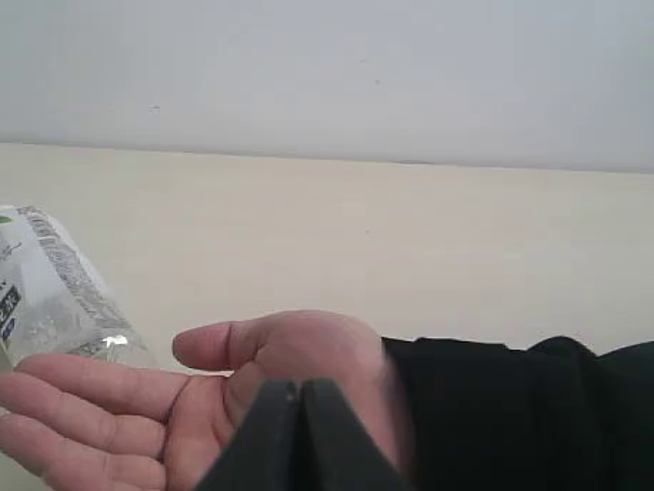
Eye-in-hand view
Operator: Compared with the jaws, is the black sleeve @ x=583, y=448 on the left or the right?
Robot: right
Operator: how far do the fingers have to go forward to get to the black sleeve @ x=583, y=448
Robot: 8.3 cm
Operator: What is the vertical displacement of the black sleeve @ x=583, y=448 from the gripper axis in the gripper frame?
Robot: 6.9 cm down
